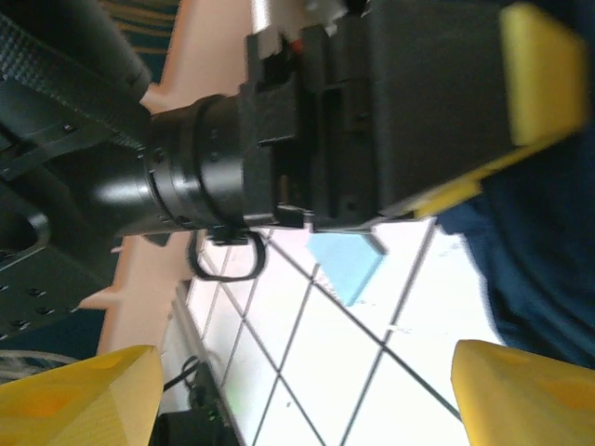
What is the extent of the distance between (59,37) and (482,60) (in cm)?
11.9

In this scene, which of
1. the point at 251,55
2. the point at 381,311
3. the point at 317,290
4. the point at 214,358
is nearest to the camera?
the point at 251,55

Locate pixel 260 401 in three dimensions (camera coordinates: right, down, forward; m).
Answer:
(-0.037, 0.178, 0.372)

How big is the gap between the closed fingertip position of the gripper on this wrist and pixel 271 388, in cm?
29.3

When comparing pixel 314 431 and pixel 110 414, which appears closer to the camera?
pixel 110 414

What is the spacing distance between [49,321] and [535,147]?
0.640 feet

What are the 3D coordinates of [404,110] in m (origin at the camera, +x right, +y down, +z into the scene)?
(0.028, -0.031, 0.096)

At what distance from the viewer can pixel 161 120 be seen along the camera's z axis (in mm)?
144

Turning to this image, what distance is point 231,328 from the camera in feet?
1.51

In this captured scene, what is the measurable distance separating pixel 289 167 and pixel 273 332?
0.964 ft

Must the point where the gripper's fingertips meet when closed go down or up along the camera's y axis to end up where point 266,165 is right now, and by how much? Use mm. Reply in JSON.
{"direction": "up", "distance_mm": 51}

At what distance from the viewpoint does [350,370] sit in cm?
27.1

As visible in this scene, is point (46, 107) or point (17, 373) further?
point (17, 373)

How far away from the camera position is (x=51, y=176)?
0.463ft

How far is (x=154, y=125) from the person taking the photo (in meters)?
0.14

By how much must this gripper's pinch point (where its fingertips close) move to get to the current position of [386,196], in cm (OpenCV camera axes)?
(2.2, -4.3, 0.6)

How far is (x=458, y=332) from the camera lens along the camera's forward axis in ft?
0.67

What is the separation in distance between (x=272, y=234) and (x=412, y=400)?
0.753 feet

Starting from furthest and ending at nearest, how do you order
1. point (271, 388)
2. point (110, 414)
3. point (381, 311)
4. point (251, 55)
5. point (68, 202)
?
1. point (271, 388)
2. point (381, 311)
3. point (68, 202)
4. point (251, 55)
5. point (110, 414)

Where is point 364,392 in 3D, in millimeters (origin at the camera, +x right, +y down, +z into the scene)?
(47, 116, 256)

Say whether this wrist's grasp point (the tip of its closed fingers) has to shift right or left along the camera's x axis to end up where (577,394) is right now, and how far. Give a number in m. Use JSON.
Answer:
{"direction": "right", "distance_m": 0.051}

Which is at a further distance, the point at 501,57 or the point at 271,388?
the point at 271,388

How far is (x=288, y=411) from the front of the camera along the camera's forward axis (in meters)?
0.33

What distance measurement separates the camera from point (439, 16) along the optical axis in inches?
3.64

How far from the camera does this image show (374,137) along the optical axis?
0.10m

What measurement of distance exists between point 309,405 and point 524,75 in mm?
290

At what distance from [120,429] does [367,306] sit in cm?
21.4
